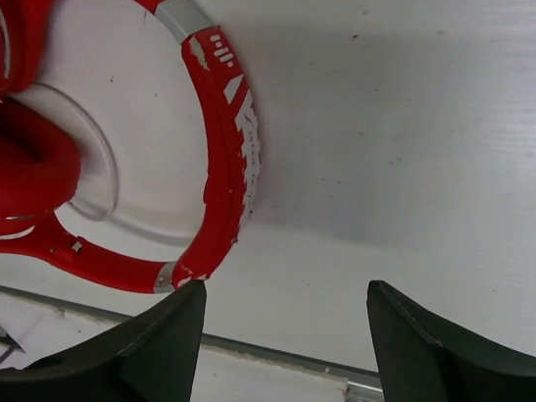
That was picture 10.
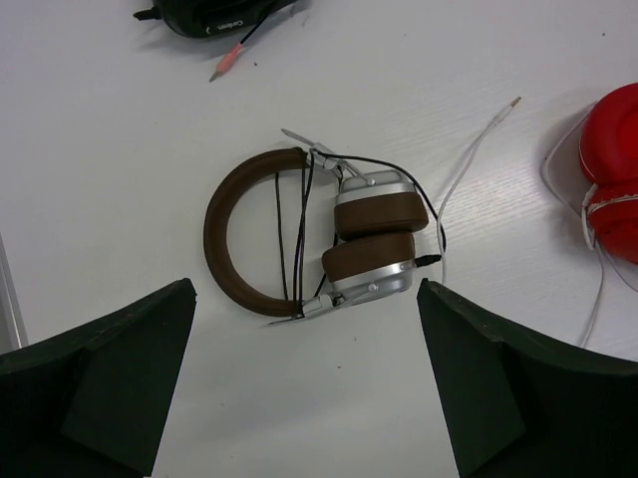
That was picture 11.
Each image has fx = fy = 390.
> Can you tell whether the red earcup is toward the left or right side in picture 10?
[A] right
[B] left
[B] left
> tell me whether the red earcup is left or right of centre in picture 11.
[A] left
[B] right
[B] right
